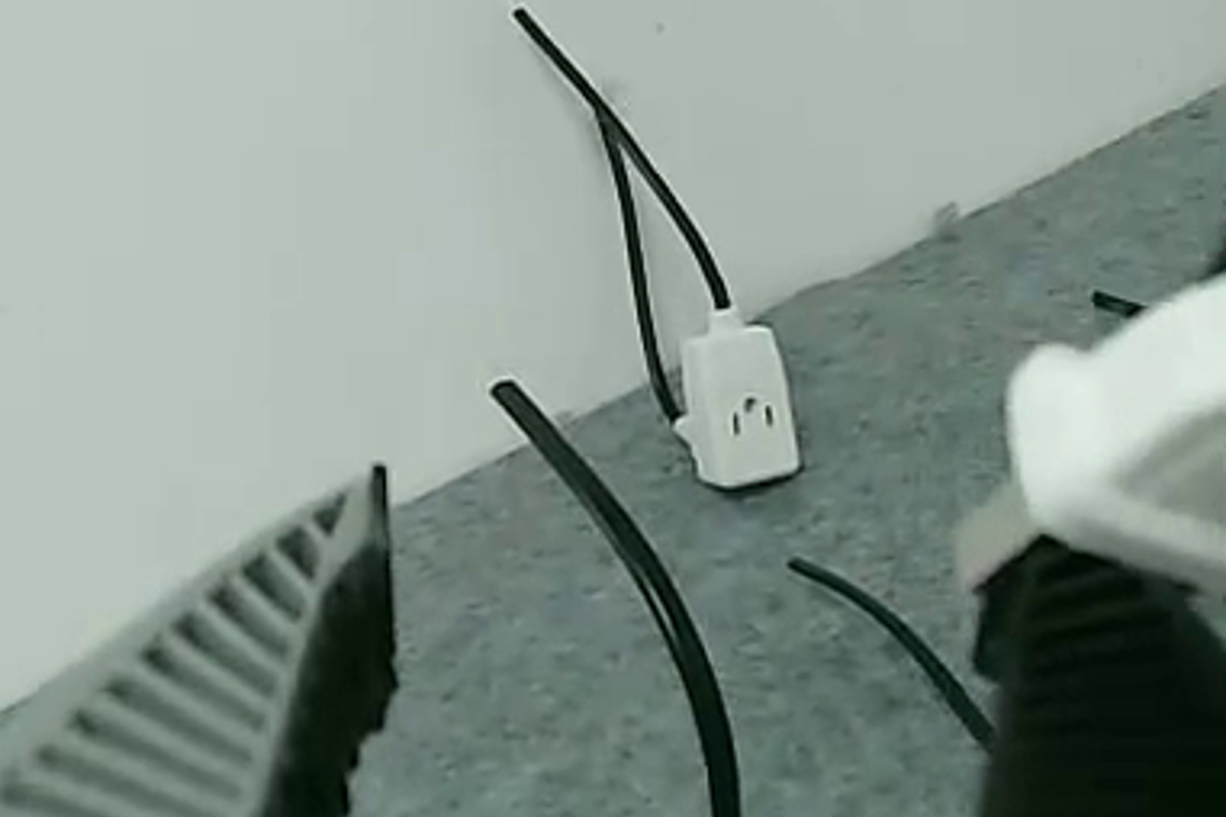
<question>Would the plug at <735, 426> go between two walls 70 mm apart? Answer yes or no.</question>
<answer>yes</answer>
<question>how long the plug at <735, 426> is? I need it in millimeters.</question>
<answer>The estimate for the length of the plug at <735, 426> is 58 mm.</answer>
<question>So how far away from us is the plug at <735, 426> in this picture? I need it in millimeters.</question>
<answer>Relative to the camera, the plug at <735, 426> sits at a depth of 487 mm.</answer>
